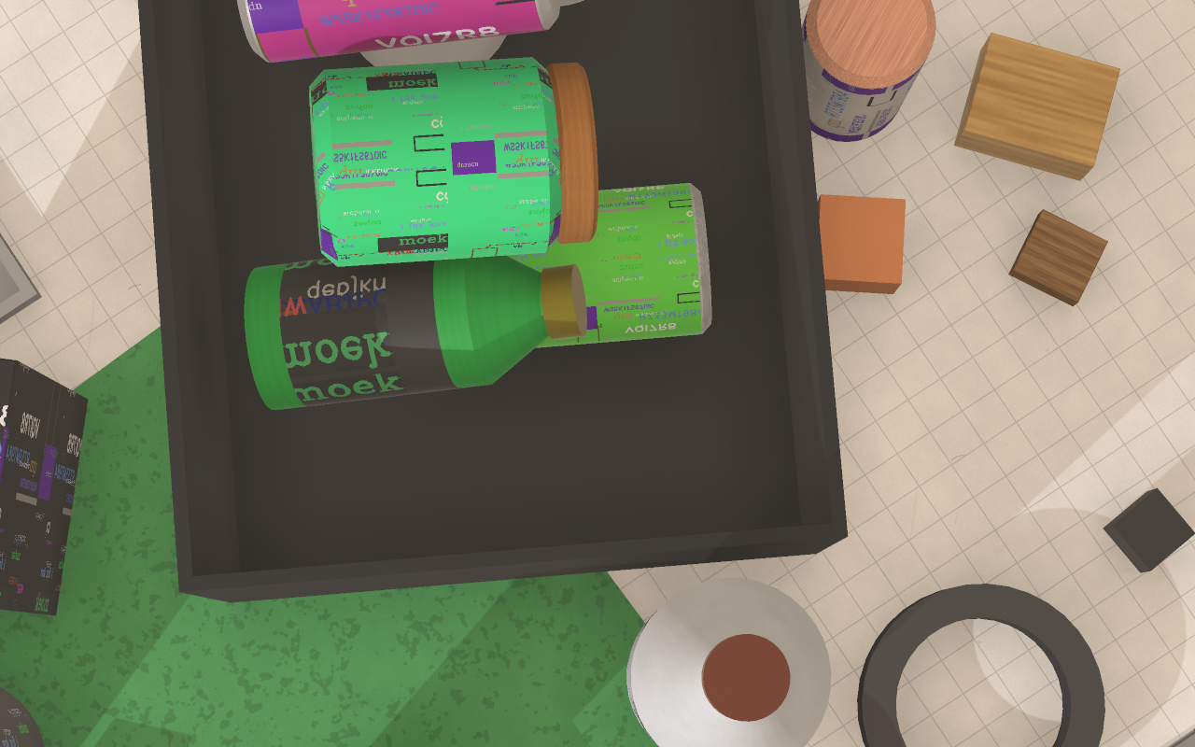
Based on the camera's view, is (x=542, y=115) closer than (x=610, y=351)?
Yes

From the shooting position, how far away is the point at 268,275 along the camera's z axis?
1265 mm

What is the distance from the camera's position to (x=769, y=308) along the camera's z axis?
1364 millimetres

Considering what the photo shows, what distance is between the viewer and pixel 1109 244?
137.1 cm

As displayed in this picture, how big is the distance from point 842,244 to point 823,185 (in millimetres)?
49

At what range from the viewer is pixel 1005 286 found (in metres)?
1.369

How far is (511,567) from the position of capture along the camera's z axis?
1.213 metres

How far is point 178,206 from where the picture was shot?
4.061ft

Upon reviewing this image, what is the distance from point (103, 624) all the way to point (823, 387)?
0.362 m

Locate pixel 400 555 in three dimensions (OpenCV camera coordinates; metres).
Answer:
(-0.087, 0.080, 1.353)

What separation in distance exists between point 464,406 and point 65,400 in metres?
0.176

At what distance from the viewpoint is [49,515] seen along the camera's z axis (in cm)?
130.6

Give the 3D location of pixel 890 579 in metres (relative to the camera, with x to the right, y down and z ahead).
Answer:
(0.130, 0.091, 1.357)

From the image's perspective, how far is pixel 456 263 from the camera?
124.6cm

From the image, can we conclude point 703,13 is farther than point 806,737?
Yes

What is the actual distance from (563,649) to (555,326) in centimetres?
17.4
